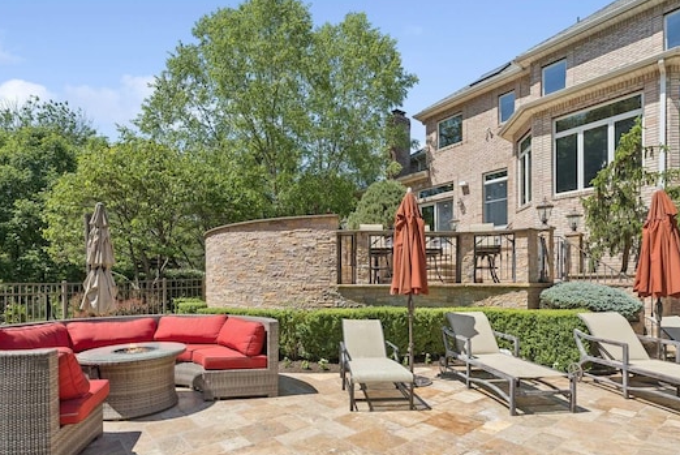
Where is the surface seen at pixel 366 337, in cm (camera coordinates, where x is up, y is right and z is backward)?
(-175, 43, -686)

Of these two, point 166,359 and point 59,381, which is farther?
point 166,359

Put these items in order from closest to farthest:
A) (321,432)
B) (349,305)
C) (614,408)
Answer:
(321,432)
(614,408)
(349,305)

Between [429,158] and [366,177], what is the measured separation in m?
3.36

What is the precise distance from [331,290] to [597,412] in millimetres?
5099

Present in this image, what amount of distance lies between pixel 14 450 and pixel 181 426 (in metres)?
1.70

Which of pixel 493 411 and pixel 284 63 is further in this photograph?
pixel 284 63

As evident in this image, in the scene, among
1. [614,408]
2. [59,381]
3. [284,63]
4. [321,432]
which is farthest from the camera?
[284,63]

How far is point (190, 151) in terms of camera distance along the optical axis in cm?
1786

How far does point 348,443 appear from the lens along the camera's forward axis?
447cm

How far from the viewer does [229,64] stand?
56.5 feet

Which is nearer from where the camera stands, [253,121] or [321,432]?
[321,432]

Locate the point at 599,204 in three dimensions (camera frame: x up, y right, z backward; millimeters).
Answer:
(546, 6010, -9943)

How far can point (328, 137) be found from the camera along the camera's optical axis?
1810 centimetres

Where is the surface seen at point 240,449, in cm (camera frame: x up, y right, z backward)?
(-225, -101, -434)

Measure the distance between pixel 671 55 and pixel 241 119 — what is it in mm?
13787

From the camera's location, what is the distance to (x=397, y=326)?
324 inches

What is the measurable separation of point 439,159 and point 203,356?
1562cm

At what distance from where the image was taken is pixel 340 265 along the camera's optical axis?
9.14m

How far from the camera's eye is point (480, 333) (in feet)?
23.4

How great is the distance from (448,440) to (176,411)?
135 inches

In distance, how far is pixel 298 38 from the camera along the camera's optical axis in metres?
17.6

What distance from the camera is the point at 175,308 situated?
38.4 feet
